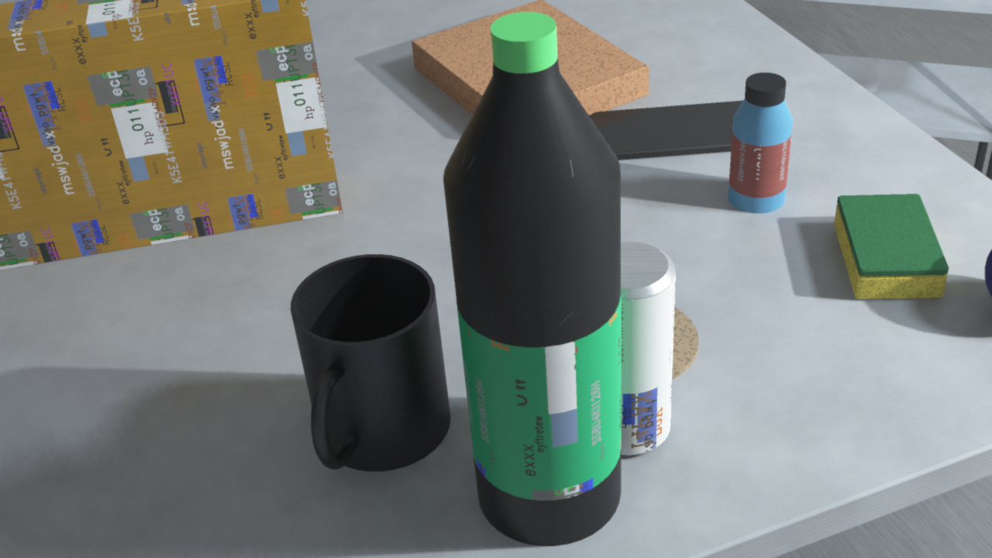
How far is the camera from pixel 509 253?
573mm

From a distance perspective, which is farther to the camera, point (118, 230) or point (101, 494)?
point (118, 230)

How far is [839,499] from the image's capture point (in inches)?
28.17

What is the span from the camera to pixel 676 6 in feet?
4.106

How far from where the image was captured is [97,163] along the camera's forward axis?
36.13 inches

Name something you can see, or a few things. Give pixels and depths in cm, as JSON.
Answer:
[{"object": "mug", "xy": [375, 376], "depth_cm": 70.8}, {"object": "sponge", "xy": [890, 247], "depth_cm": 86.0}]

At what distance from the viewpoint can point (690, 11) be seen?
1.241m

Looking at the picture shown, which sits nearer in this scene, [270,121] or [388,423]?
[388,423]

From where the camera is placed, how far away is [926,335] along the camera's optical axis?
0.825 m

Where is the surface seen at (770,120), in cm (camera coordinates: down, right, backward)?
(-12.0, 20.7, -90.4)

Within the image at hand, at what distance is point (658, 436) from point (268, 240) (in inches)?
15.01

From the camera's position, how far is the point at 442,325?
868 mm

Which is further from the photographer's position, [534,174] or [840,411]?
[840,411]

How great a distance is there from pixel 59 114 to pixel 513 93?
47.4 centimetres

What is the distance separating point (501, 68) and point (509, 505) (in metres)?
0.268

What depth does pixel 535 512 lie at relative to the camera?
2.248 ft

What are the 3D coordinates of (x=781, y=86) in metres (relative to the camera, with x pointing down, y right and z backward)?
(-0.144, 0.214, -0.897)

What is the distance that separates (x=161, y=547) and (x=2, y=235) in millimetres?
346
